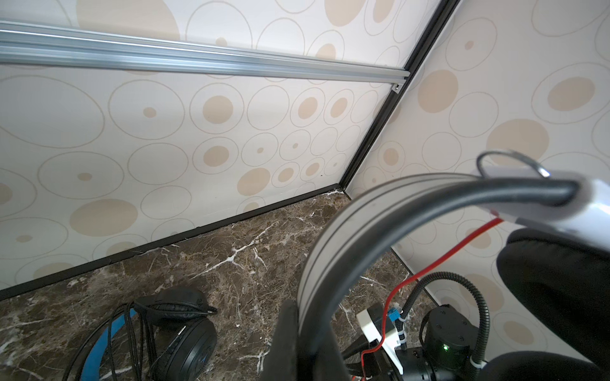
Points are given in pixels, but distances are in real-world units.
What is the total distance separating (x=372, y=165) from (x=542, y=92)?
0.451m

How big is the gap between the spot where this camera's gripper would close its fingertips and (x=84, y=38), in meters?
0.355

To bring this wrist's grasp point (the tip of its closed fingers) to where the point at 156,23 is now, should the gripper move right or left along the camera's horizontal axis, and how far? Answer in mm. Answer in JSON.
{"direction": "left", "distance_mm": 193}

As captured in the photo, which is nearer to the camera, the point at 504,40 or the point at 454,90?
the point at 504,40

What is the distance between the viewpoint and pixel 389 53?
0.562 m

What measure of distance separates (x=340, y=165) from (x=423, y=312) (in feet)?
1.722

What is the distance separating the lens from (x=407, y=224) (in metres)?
0.062

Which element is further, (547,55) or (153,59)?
(547,55)

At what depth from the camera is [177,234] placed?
1.892 ft

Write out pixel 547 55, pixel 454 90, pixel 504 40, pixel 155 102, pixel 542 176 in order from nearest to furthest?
pixel 542 176
pixel 155 102
pixel 547 55
pixel 504 40
pixel 454 90

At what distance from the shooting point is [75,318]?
1.326 ft

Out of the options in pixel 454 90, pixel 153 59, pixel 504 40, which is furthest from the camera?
pixel 454 90

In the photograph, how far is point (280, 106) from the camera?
1.609 ft

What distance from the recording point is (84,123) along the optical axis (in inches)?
12.48

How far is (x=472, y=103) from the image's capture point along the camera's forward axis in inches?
21.40

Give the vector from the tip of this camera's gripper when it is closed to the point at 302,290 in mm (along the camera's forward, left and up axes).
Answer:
(-19, -1, 18)

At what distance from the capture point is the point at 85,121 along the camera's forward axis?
315mm

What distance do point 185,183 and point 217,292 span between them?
0.823ft

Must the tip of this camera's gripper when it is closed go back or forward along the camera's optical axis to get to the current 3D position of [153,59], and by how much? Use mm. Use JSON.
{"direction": "forward", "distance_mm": 188}

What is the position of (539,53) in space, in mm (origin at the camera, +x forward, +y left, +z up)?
(441, -492, 265)

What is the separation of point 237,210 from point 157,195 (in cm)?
23.7

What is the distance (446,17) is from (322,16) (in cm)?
37.2

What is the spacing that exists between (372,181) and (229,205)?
53.6 centimetres

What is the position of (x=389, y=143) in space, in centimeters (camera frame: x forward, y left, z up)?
(74.6, -30.3, 15.2)

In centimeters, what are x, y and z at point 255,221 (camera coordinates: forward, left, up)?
(65.7, 14.4, -9.0)

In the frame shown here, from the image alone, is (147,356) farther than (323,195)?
No

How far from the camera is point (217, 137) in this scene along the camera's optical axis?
0.459m
